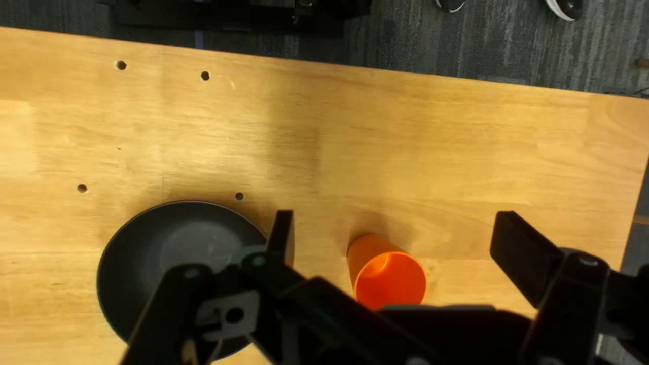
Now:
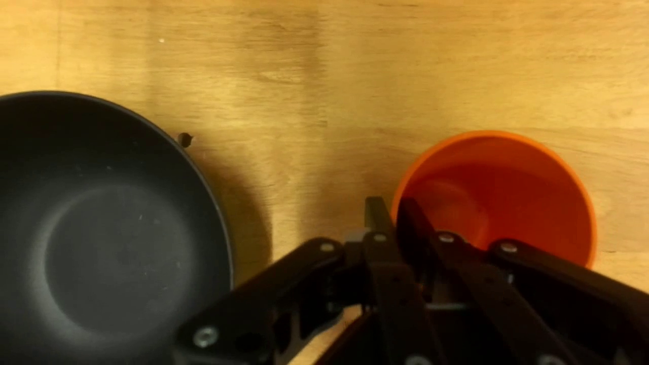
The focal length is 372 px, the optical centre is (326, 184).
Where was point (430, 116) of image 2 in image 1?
[373, 190]
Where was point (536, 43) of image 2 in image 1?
[431, 155]
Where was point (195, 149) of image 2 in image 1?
[245, 202]
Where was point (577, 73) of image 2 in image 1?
[449, 172]
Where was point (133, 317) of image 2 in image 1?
hidden
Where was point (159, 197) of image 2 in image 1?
[225, 228]
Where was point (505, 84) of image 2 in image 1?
[413, 175]
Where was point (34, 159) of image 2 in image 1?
[166, 215]
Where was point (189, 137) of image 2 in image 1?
[242, 195]
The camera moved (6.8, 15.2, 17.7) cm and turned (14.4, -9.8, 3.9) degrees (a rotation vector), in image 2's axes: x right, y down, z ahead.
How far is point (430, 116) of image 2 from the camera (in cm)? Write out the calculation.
In image 1: (373, 190)
Lens distortion: small
Without the rotation = (373, 190) rotated by (-14.4, 9.8, -3.9) degrees = (447, 282)
Shift in y = 282 - 116 = 166 px
Pixels from centre = 282 - 184 = 98 px
Depth = (focal length * move down - pixels from centre * move ahead) / shift = (372 * 15.2 - 98 * 17.7) / 166 = (5654.4 - 1734.6) / 166 = 3919.8 / 166 = 23.6 cm
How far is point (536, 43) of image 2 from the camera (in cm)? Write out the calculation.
In image 1: (431, 155)
Lens distortion: small
Without the rotation = (431, 155) rotated by (-14.4, 9.8, -3.9) degrees = (507, 241)
Shift in y = 241 - 43 = 198 px
Pixels from centre = 241 - 184 = 57 px
Depth = (focal length * move down - pixels from centre * move ahead) / shift = (372 * 15.2 - 57 * 17.7) / 198 = (5654.4 - 1008.9) / 198 = 4645.5 / 198 = 23.5 cm
